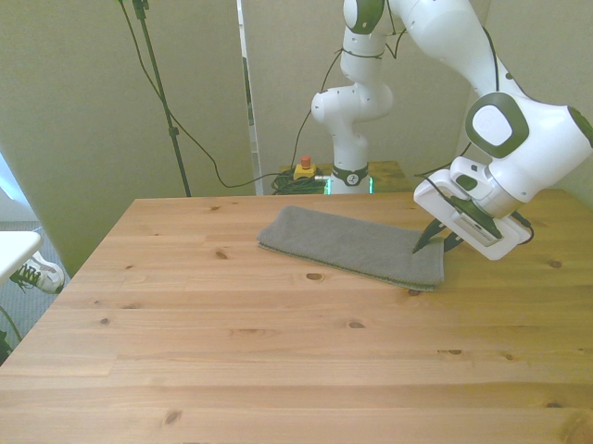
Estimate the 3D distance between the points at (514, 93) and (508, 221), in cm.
20.8
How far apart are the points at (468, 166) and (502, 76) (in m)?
0.202
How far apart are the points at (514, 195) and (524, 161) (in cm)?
5.7
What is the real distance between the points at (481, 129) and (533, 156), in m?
0.087
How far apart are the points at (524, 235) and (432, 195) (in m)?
0.171
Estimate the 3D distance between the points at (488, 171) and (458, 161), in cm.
5.2
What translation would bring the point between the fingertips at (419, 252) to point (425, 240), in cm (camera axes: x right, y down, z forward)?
0.1, -2.8, -3.3
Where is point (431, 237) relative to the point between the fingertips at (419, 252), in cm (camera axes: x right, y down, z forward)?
0.9, -3.4, -4.1
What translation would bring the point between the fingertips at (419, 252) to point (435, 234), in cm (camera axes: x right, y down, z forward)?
1.4, -3.9, -4.7
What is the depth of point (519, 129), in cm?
54.2
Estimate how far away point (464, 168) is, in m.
0.604
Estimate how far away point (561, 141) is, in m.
0.512
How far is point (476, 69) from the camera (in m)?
0.692
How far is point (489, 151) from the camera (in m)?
0.582
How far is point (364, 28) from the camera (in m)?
0.779
